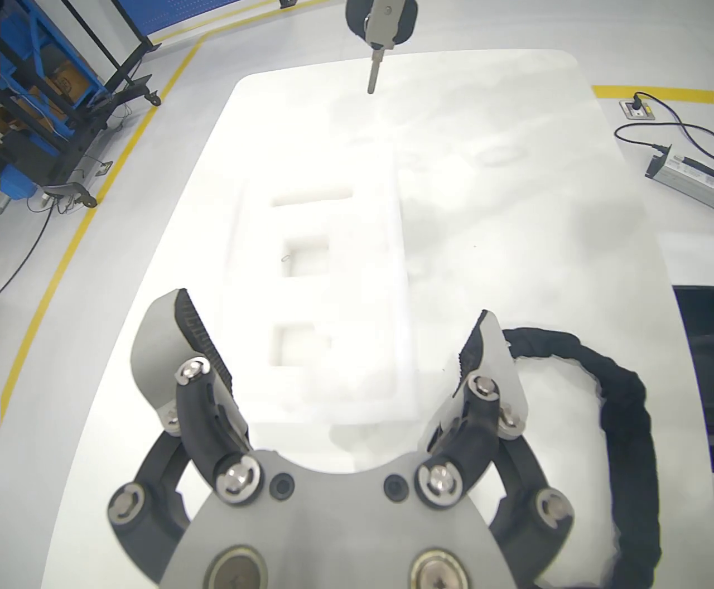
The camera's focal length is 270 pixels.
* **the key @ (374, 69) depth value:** 0.236 metres
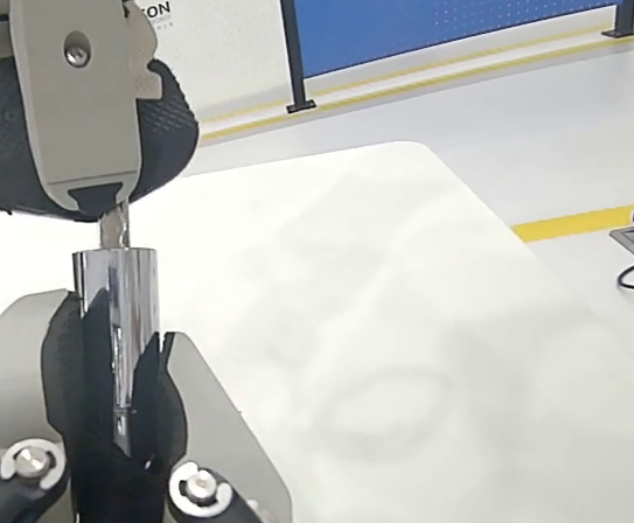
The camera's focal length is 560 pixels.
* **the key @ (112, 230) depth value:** 0.115 metres
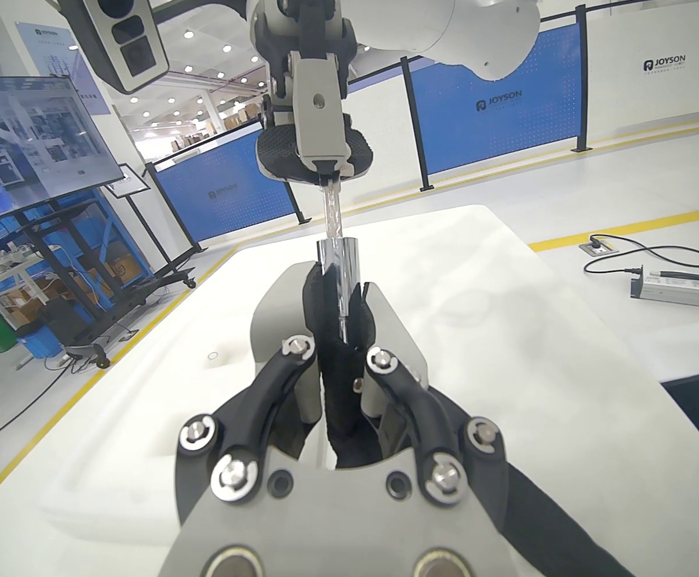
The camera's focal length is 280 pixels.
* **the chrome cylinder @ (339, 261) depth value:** 0.119 metres
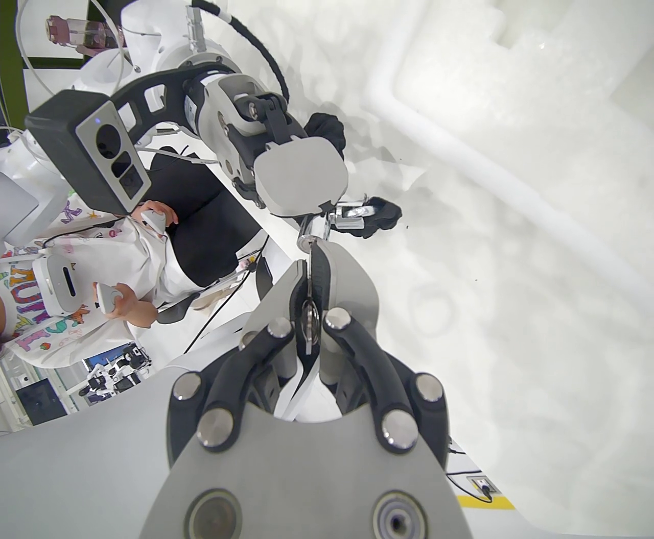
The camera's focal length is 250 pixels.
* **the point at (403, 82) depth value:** 0.169 metres
